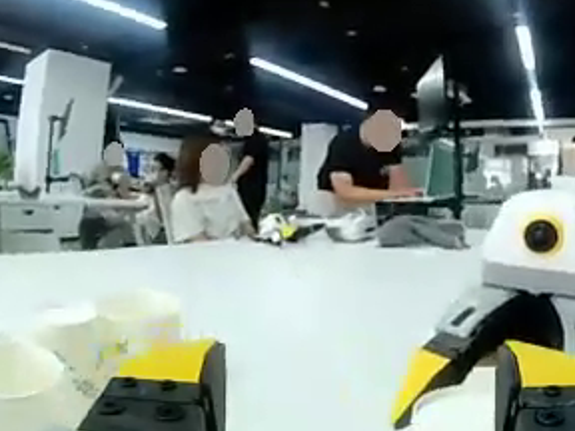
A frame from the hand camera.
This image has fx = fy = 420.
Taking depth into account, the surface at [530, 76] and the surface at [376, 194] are 12.8 ft apart.
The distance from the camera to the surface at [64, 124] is 11.9 ft.
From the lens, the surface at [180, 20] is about 13.0 ft away.
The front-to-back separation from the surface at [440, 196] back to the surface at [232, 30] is 7.6 ft.
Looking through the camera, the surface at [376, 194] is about 7.1 ft away.
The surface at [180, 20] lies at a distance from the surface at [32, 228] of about 8.9 ft.
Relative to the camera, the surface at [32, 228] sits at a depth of 7.6 ft.
